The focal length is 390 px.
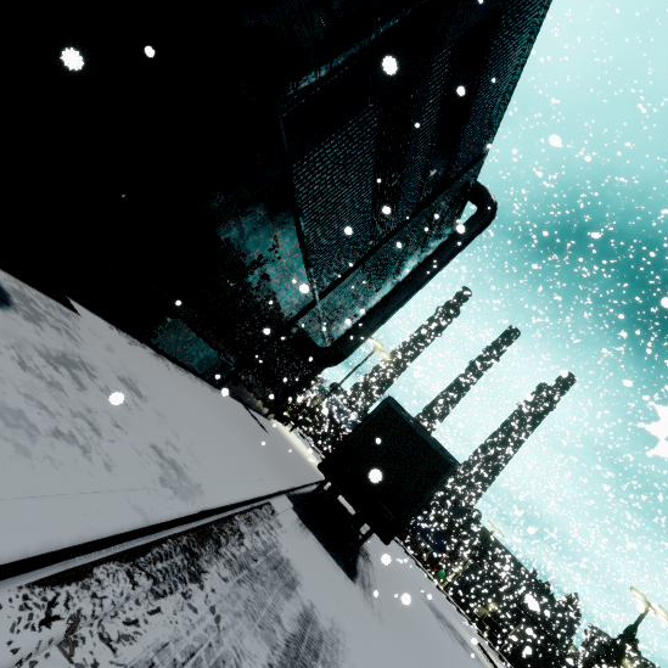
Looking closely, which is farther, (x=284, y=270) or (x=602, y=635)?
(x=602, y=635)

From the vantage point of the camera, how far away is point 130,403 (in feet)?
17.0

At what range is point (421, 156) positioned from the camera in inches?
517

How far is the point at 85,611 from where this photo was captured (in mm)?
2338

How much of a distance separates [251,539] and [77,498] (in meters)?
3.80

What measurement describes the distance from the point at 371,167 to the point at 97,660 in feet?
37.9

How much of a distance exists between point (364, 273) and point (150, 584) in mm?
15135

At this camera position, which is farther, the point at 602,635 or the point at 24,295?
the point at 602,635

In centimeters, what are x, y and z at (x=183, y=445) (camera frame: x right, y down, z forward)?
(-219, 162, 564)

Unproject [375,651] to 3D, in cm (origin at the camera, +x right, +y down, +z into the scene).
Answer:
(73, 560, 681)

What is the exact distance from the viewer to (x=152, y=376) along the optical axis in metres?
7.36

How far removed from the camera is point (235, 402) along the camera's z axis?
15.4m

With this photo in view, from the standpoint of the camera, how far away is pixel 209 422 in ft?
27.6

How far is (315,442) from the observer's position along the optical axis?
65312mm

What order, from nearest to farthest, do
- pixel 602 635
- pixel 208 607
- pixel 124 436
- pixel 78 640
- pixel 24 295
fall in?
pixel 78 640, pixel 208 607, pixel 124 436, pixel 24 295, pixel 602 635

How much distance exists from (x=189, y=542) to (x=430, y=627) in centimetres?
1511

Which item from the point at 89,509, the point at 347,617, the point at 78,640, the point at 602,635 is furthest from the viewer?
the point at 602,635

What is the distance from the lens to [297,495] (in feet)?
39.2

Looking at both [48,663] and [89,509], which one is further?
[89,509]

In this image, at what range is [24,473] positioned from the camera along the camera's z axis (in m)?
2.50

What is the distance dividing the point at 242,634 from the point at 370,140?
34.5ft

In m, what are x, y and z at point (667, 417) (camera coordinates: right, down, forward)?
(0.67, 0.17, 0.78)

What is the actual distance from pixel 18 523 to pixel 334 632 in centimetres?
541
